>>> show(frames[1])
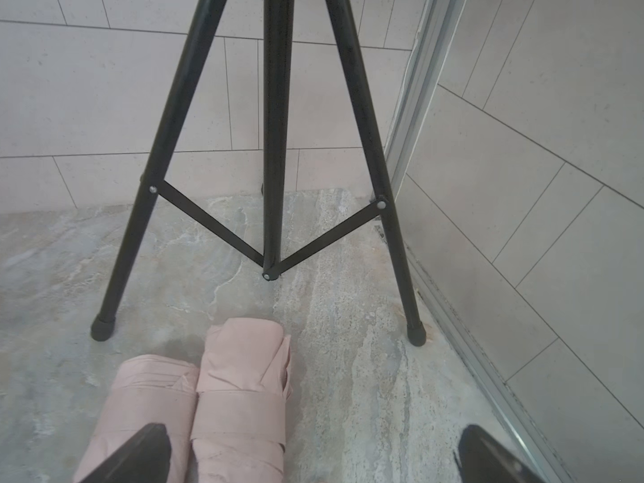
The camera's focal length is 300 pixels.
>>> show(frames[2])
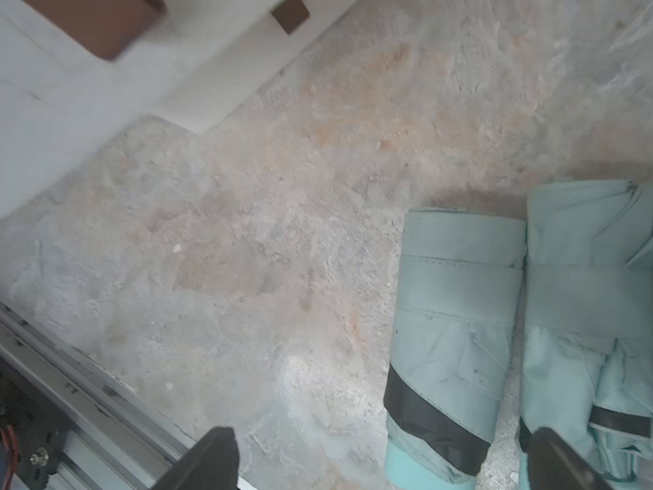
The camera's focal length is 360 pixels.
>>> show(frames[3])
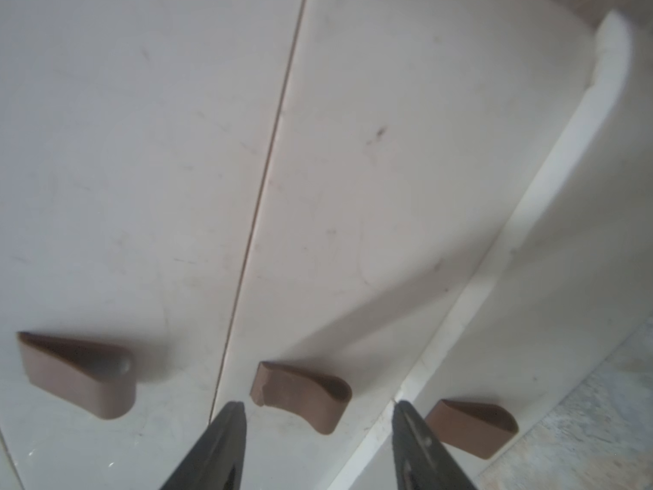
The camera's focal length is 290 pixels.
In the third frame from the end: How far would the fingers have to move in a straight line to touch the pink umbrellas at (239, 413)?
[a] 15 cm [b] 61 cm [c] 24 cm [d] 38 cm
a
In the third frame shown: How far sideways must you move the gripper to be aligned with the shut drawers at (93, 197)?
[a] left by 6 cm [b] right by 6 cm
a
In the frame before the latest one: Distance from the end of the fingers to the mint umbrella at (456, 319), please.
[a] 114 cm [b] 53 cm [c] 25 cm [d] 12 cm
d
